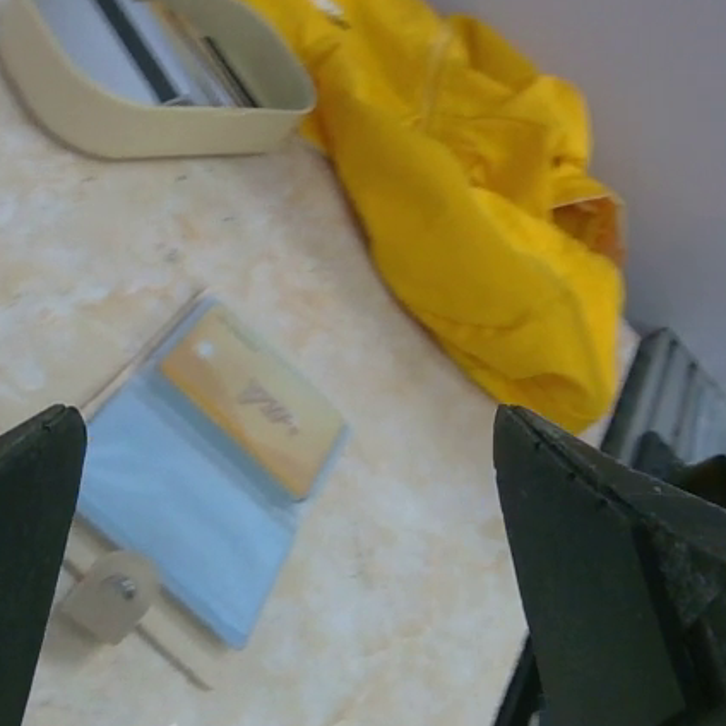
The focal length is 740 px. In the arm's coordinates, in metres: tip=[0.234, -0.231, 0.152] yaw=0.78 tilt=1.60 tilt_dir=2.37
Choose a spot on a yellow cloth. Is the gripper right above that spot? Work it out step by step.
Yellow cloth: pixel (420, 146)
Spot straight below the gripper: (41, 636)
Offset right in the image ≈ 0.145 m
Offset up in the image ≈ 0.303 m
Image right, in the arm's axes = (cos(yaw), sin(yaw)) = (cos(0.78), sin(0.78)) = (0.711, 0.703)
Image up, in the arm's axes = (-sin(yaw), cos(yaw)) = (-0.703, 0.711)
Move = offset right × image right + offset up × image up = 0.145 × (0.711, 0.703) + 0.303 × (-0.703, 0.711) = (-0.110, 0.317) m
Target = tip + move = (0.234, -0.231) + (-0.110, 0.317) = (0.124, 0.086) m
Length of the move = √((-0.110)² + 0.317²) = 0.336 m
Lined up (within 0.02 m)? 0.336 ≥ 0.02, so no
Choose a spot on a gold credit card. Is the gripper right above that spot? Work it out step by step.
Gold credit card: pixel (225, 368)
Spot straight below the gripper: (41, 636)
Offset right in the image ≈ 0.052 m
Offset up in the image ≈ 0.125 m
Image right, in the arm's axes = (cos(yaw), sin(yaw)) = (cos(0.78), sin(0.78)) = (0.711, 0.703)
Image up, in the arm's axes = (-sin(yaw), cos(yaw)) = (-0.703, 0.711)
Move = offset right × image right + offset up × image up = 0.052 × (0.711, 0.703) + 0.125 × (-0.703, 0.711) = (-0.051, 0.125) m
Target = tip + move = (0.234, -0.231) + (-0.051, 0.125) = (0.183, -0.106) m
Length of the move = √((-0.051)² + 0.125²) = 0.135 m
Lined up (within 0.02 m)? 0.135 ≥ 0.02, so no
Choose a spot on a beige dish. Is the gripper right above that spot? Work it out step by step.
Beige dish: pixel (119, 129)
Spot straight below the gripper: (41, 636)
Offset right in the image ≈ -0.025 m (measured parallel to the ground, though from here the point appears right of the landing spot)
Offset up in the image ≈ 0.226 m
Image right, in the arm's axes = (cos(yaw), sin(yaw)) = (cos(0.78), sin(0.78)) = (0.711, 0.703)
Image up, in the arm's axes = (-sin(yaw), cos(yaw)) = (-0.703, 0.711)
Move = offset right × image right + offset up × image up = -0.025 × (0.711, 0.703) + 0.226 × (-0.703, 0.711) = (-0.177, 0.143) m
Target = tip + move = (0.234, -0.231) + (-0.177, 0.143) = (0.057, -0.088) m
Length of the move = √((-0.177)² + 0.143²) = 0.228 m
Lined up (within 0.02 m)? 0.228 ≥ 0.02, so no
